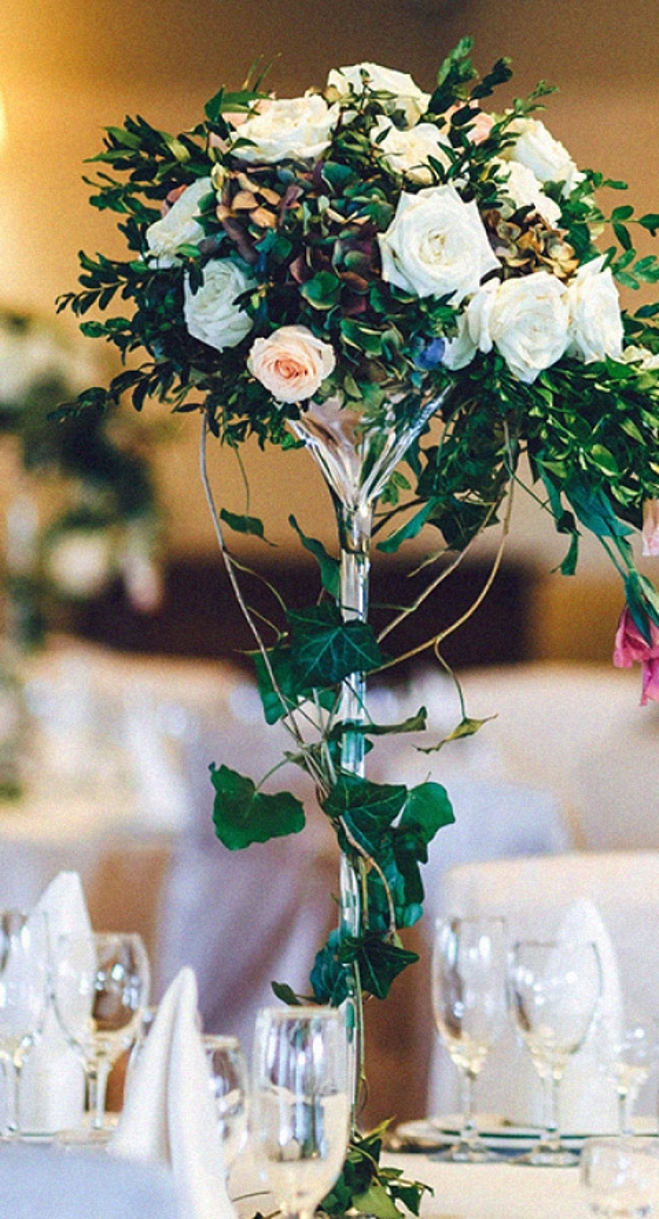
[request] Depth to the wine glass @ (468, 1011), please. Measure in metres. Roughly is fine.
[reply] 2.2 meters
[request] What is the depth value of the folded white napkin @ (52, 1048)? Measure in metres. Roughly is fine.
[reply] 2.3 meters
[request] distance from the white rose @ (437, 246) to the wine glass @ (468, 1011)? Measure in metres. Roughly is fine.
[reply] 0.8 meters
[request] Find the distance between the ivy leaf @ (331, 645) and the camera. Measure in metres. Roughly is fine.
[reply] 1.9 meters
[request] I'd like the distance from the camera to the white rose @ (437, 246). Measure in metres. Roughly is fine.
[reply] 1.8 meters
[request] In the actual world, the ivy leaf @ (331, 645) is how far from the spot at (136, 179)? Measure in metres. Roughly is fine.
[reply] 0.4 meters
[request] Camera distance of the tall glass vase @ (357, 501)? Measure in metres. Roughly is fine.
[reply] 2.0 meters
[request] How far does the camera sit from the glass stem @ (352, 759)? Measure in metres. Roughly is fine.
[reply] 1.9 meters
